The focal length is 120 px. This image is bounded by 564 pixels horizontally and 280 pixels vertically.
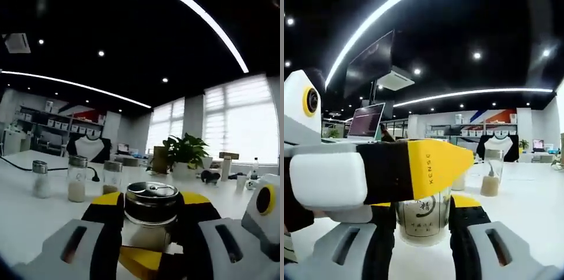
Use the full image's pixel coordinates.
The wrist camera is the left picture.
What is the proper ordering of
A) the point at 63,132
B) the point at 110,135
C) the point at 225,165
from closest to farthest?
1. the point at 225,165
2. the point at 63,132
3. the point at 110,135

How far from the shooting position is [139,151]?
5.003 metres

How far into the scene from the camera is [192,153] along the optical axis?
858 mm

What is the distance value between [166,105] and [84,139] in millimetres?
3363

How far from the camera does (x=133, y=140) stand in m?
5.573

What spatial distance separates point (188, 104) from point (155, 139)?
66.91 inches

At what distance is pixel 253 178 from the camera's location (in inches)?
24.27

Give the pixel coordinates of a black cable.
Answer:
[11,164]

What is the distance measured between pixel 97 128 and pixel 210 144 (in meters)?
4.345

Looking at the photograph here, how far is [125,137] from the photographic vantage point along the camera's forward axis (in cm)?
556.1

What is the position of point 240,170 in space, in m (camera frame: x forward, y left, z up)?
(1.537, -1.720, -0.546)

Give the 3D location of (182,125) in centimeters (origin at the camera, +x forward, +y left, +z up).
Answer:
(315.9, -113.9, 38.8)

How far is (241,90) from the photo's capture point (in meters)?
1.706

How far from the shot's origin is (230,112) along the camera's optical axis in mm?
1964

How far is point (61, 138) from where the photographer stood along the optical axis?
3987mm

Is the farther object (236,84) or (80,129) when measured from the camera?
(80,129)

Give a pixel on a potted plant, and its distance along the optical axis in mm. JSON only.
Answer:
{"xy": [183, 155], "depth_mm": 894}

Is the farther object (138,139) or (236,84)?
(138,139)

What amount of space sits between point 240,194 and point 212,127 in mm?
2259
